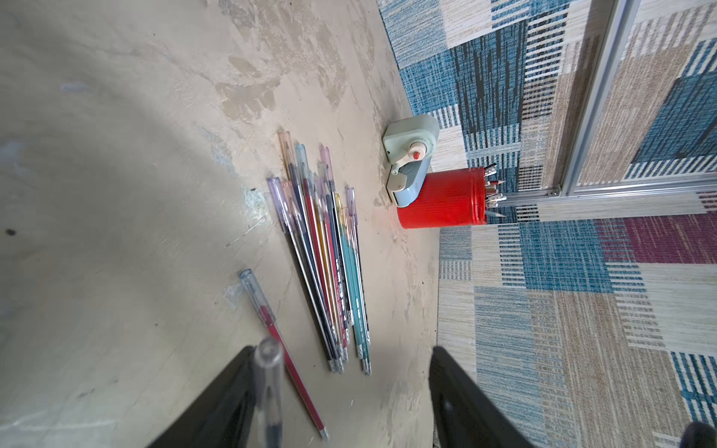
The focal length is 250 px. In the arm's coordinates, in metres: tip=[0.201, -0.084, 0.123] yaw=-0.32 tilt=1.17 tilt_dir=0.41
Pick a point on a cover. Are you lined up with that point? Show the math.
Cover: at (268, 372)
Going straight down, the gripper lands at: (188, 328)
Offset right in the image: about -0.021 m (measured in the arm's xy plane; from this camera angle, the point appears right of the landing spot)
Offset up in the image: about -0.002 m
Image right, in the arm's axes = (cos(yaw), sin(yaw)) = (cos(-0.32), sin(-0.32)) = (0.949, -0.315)
Image up, in the arm's axes = (-sin(yaw), cos(yaw)) = (0.315, 0.949)
Move = offset right * image right + offset up * image up = -0.021 * (0.949, -0.315) + (-0.002) * (0.315, 0.949) = (-0.021, 0.005) m
New position = tip + move = (0.201, -0.084) + (-0.021, 0.005) = (0.180, -0.079) m
Length of the move = sqrt((-0.021)^2 + 0.005^2) = 0.022 m
Lined up (within 0.02 m)? 0.022 >= 0.02, so no
